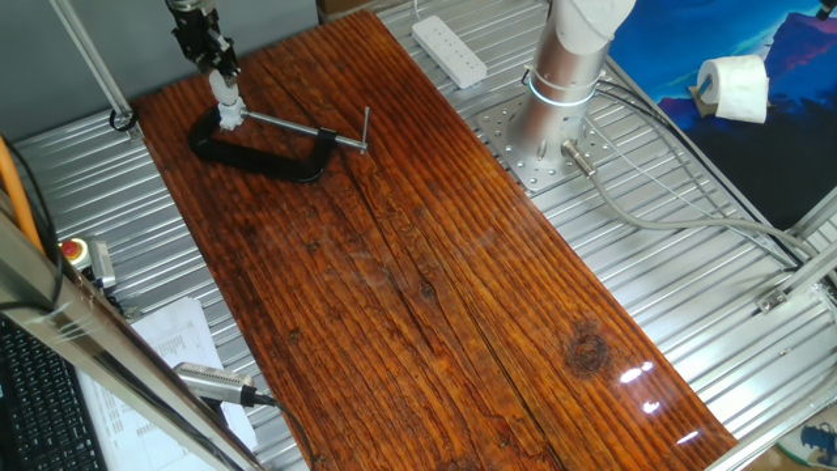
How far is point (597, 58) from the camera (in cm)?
101.4
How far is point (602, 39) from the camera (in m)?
0.97
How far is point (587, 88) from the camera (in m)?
1.08
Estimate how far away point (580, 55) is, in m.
1.00
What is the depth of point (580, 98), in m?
1.10
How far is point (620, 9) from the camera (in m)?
0.92
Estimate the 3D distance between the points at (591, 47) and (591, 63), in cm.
3.9
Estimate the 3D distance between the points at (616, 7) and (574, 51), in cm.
10.3
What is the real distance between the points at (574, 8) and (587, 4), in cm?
2.0
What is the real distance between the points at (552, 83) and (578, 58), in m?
0.07
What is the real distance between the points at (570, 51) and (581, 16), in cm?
7.8
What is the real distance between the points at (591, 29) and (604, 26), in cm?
2.0
